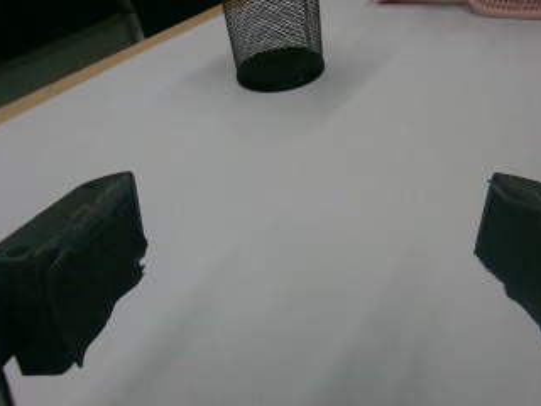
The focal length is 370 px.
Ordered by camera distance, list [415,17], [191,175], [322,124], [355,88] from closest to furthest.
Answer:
1. [191,175]
2. [322,124]
3. [355,88]
4. [415,17]

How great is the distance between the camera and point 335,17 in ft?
1.44

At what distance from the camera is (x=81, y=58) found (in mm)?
1656

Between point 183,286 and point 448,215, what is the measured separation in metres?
0.14

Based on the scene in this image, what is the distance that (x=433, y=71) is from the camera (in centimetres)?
30.2

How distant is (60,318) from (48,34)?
6.267 ft

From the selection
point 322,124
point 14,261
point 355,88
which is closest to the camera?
point 14,261

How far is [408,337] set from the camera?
144mm

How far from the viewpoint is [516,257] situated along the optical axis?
3.09 inches

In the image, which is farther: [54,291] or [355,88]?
[355,88]

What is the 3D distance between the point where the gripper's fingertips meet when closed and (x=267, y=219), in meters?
0.10

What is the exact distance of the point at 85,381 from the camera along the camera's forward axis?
153 mm

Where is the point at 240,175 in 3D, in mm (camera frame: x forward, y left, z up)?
(239, 19, 18)

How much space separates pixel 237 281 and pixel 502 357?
0.373ft

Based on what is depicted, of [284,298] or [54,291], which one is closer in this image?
[54,291]

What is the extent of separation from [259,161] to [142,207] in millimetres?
80

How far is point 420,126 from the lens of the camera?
248mm

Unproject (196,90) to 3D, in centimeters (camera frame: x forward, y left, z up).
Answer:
(34.5, 6.8, 10.5)

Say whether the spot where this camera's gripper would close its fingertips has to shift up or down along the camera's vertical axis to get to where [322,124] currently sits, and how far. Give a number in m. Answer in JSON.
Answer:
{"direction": "up", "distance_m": 0.064}

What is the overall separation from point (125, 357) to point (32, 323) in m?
0.10

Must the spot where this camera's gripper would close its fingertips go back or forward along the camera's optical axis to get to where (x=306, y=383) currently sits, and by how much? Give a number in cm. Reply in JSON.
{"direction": "forward", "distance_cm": 2.6}

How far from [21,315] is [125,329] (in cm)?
11.2

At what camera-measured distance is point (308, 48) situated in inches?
12.06

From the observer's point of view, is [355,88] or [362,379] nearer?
[362,379]

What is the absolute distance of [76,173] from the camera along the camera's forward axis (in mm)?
271

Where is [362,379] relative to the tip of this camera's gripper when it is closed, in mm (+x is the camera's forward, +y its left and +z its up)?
(23, -20, -60)

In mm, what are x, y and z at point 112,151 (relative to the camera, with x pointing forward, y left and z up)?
(287, 122, 40)
